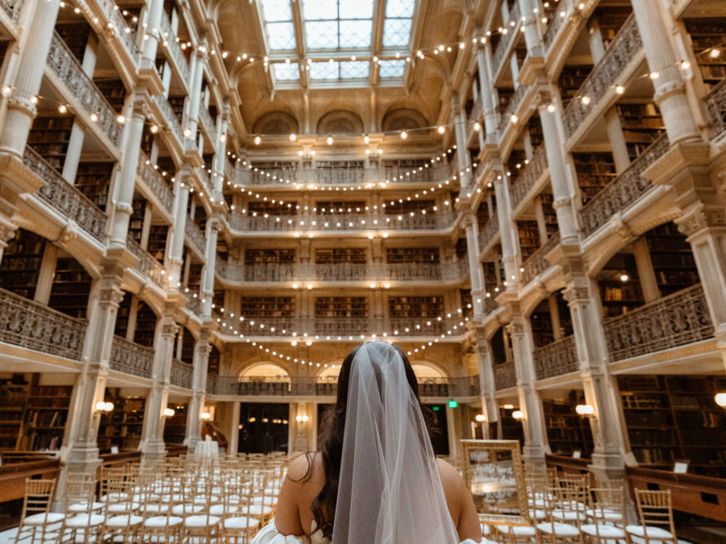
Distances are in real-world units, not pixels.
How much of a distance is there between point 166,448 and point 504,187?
11888mm

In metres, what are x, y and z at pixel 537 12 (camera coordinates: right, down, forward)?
(4.17, -6.25, 11.42)

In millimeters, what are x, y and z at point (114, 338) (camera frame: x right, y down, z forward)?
(-5255, 1394, 9480)

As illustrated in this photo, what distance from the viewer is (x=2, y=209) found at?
580 centimetres

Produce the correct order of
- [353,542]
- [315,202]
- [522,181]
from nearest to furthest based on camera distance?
[353,542]
[522,181]
[315,202]

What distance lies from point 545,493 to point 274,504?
3.44m

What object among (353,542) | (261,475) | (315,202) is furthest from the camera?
(315,202)

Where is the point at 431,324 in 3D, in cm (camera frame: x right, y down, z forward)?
(265, 204, 1827)

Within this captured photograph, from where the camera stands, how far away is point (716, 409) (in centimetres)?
840

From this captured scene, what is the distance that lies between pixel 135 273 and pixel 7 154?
454cm

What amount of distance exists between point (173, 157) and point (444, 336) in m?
11.3

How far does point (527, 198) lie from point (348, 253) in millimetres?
9383

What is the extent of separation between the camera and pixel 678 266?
8.47 meters

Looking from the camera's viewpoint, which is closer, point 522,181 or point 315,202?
point 522,181

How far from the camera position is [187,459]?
33.9 feet

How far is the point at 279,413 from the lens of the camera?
58.5 feet

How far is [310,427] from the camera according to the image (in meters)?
17.5

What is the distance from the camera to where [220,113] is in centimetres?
1743

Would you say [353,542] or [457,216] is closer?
[353,542]

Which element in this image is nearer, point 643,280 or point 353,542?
point 353,542

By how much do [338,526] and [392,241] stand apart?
1844cm

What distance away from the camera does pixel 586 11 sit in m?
9.14

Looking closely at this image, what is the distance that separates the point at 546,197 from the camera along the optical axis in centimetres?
1207
